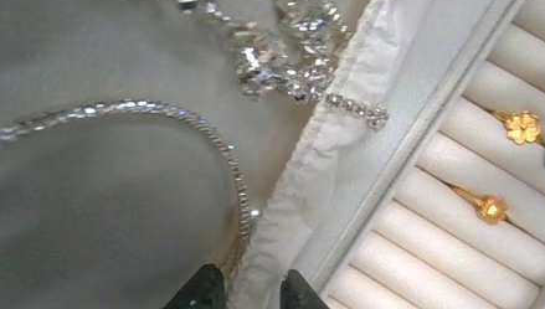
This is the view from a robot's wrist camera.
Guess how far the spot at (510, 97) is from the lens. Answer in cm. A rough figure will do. That's 18cm.
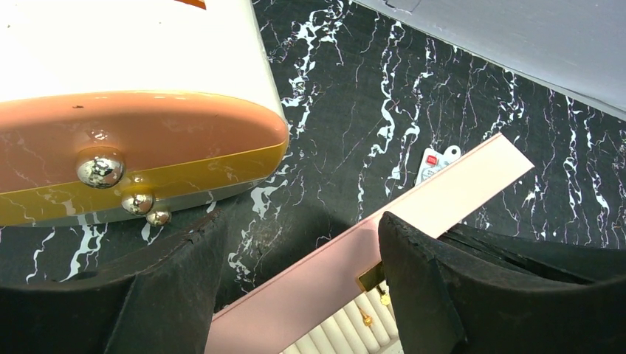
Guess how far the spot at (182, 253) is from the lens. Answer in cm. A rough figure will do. That's 10cm.
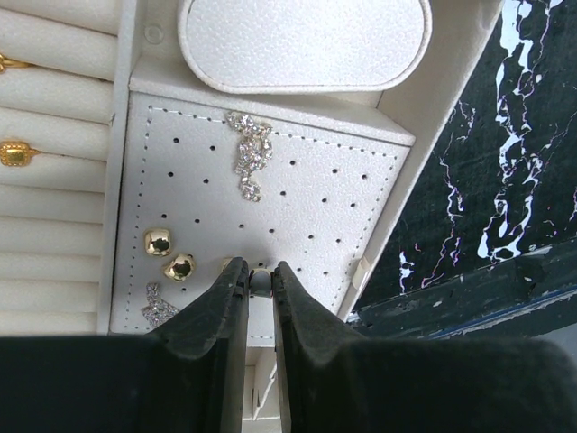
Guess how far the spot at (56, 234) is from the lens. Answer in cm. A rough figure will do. That's 14cm.
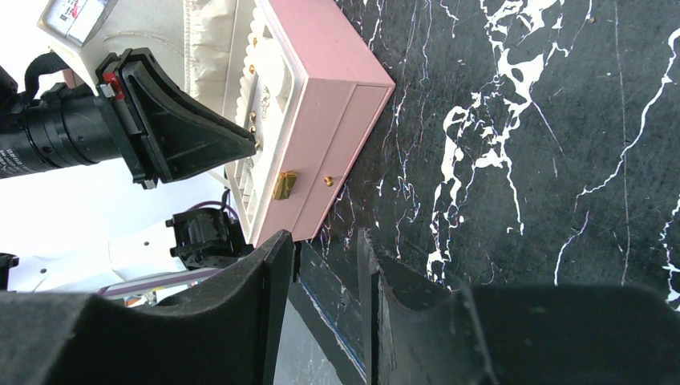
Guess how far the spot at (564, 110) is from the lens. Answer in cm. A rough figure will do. That's 17cm.
